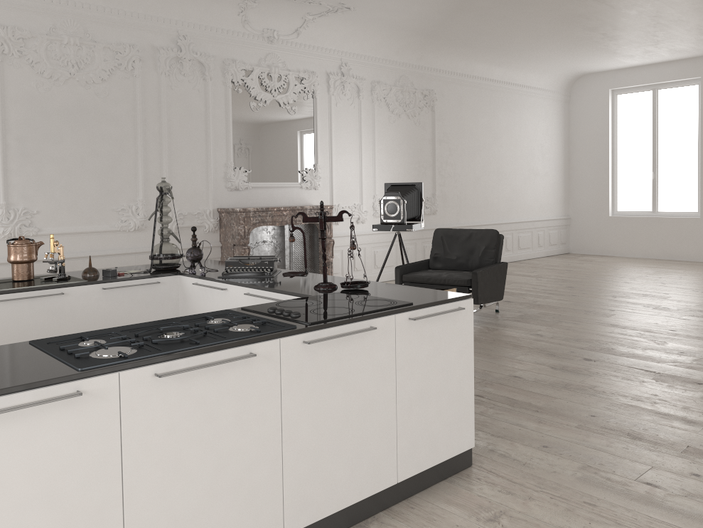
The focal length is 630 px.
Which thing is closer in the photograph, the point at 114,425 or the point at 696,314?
the point at 114,425

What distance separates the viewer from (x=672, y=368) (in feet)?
16.3

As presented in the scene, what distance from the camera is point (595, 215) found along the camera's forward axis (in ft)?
43.6

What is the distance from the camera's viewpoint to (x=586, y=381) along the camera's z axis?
15.4ft

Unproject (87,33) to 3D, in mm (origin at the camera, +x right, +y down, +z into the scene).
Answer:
(-2826, -2461, 6542)

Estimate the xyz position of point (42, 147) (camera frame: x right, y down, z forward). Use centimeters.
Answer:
(-317, -119, 637)

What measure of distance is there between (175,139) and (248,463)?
5715 mm

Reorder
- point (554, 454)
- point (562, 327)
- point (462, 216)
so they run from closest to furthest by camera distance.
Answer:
1. point (554, 454)
2. point (562, 327)
3. point (462, 216)

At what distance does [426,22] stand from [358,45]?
105cm

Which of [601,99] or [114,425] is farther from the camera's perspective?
[601,99]

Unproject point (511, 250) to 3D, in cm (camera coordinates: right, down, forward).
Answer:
(312, -27, 1226)

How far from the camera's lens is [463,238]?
7331 millimetres

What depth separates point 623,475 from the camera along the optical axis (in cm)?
318

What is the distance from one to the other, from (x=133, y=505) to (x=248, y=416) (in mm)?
468

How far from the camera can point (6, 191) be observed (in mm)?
6175

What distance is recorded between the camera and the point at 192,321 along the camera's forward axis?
2652 millimetres

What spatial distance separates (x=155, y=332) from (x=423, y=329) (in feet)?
3.97

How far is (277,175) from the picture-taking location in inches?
330

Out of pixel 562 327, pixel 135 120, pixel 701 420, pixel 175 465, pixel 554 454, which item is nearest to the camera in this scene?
pixel 175 465

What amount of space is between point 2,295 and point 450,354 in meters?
2.53

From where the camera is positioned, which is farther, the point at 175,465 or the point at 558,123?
the point at 558,123

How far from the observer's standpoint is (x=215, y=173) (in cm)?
774

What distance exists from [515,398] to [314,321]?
227cm
